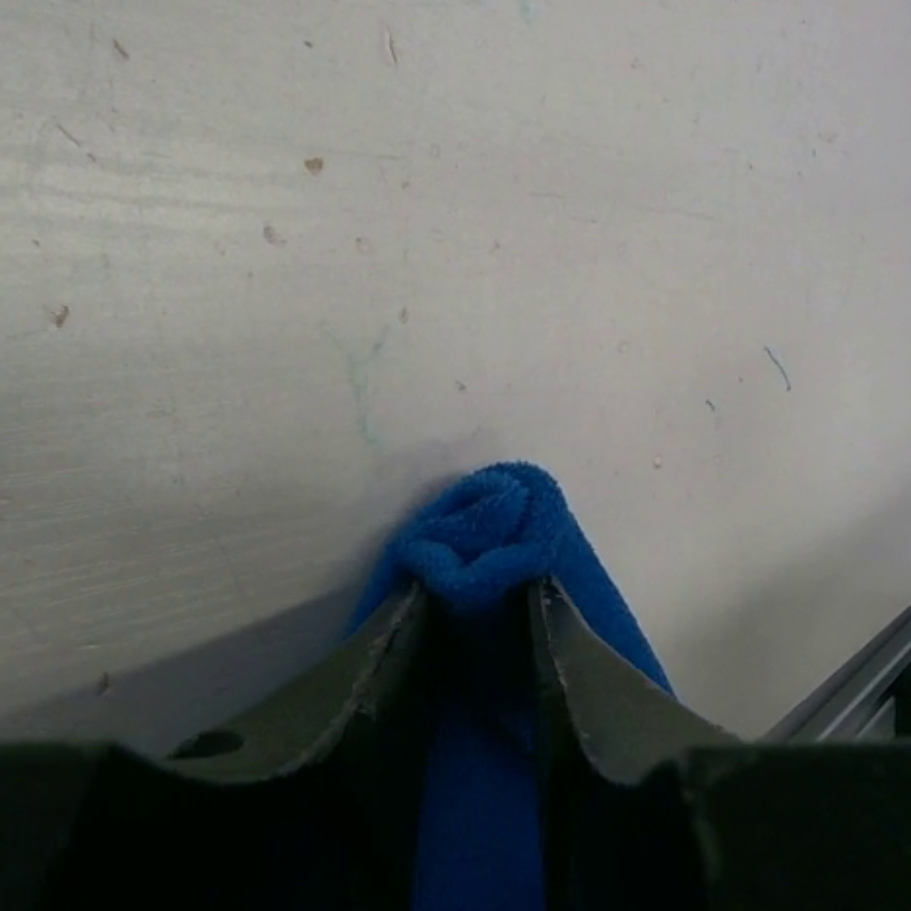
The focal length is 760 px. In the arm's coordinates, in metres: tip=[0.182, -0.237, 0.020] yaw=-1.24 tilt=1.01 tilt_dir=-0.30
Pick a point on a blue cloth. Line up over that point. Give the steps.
Blue cloth: pixel (501, 530)
Where the gripper would land: (482, 582)
Offset right in the image ≈ 0.003 m
Offset up in the image ≈ 0.011 m
Image right, in the arm's axes = (cos(yaw), sin(yaw)) = (cos(-1.24), sin(-1.24)) = (0.325, -0.946)
Image up, in the arm's axes = (-sin(yaw), cos(yaw)) = (0.946, 0.325)
Move = offset right * image right + offset up * image up = 0.003 * (0.325, -0.946) + 0.011 * (0.946, 0.325) = (0.011, 0.001) m
New position = tip + move = (0.182, -0.237) + (0.011, 0.001) = (0.193, -0.236) m
Length of the move = sqrt(0.011^2 + 0.001^2) = 0.011 m
Lined up before moving (within 0.02 m)? 0.011 < 0.02, so yes
